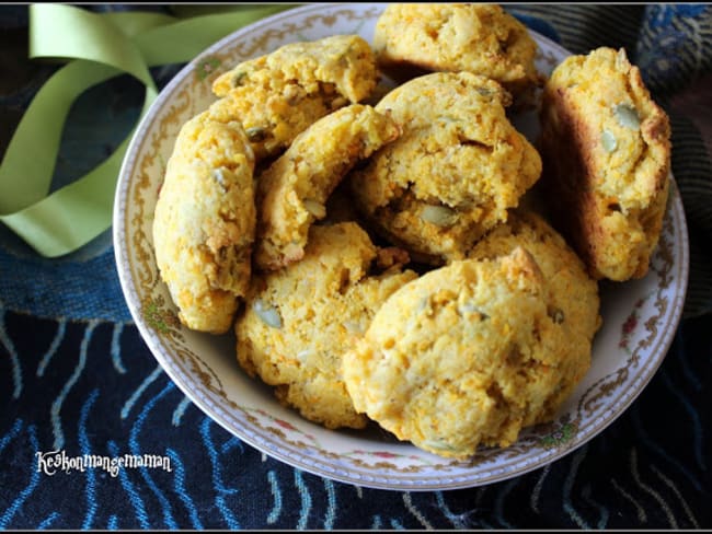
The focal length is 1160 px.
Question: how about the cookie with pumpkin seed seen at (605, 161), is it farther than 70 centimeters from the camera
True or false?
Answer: false

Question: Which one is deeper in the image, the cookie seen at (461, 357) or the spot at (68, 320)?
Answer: spot at (68, 320)

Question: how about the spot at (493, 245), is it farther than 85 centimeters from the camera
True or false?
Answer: false

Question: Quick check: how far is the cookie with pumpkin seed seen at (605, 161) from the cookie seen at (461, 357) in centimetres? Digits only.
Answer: 8.4

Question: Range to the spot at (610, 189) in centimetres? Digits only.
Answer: 36.6

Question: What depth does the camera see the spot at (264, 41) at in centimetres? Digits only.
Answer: 42.2

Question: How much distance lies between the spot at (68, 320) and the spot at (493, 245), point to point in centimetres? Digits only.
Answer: 16.2

